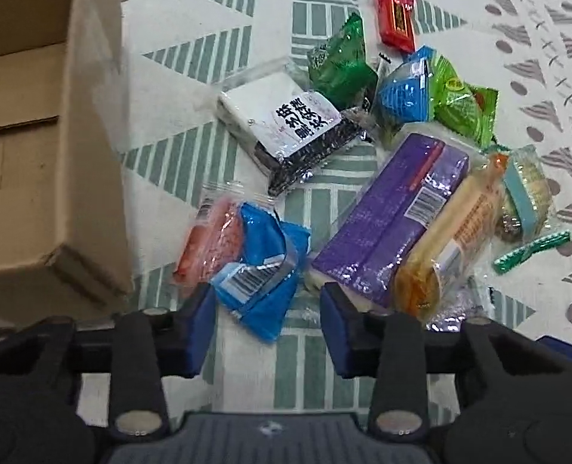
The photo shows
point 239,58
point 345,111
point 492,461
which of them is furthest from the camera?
point 239,58

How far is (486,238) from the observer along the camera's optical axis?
0.727 feet

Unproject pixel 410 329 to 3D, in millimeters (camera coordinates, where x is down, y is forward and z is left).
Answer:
(22, 95, -28)

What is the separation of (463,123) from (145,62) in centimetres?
21.6

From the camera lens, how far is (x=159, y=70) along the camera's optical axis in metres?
0.270

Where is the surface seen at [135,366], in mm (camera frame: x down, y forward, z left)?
(26, 77, 28)

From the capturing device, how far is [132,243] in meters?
0.224

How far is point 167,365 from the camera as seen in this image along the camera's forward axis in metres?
0.098

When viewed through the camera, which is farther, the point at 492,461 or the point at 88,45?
the point at 88,45

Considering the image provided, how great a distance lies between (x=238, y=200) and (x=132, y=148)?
0.077 meters

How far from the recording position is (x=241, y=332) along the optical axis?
0.706 ft

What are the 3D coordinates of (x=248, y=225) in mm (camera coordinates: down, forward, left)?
(-3, 212, 18)

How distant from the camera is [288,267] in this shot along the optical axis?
203mm

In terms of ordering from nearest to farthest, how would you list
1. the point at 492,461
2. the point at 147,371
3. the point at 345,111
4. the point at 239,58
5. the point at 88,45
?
1. the point at 492,461
2. the point at 147,371
3. the point at 88,45
4. the point at 345,111
5. the point at 239,58

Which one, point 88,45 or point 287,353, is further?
point 287,353

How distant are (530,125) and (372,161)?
146mm

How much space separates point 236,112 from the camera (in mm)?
240

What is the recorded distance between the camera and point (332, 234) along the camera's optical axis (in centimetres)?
23.6

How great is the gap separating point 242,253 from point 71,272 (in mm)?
94

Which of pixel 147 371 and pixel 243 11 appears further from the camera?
pixel 243 11

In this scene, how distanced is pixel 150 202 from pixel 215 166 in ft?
0.137

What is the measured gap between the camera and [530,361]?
8.2 cm

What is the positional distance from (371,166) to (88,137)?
16.4cm
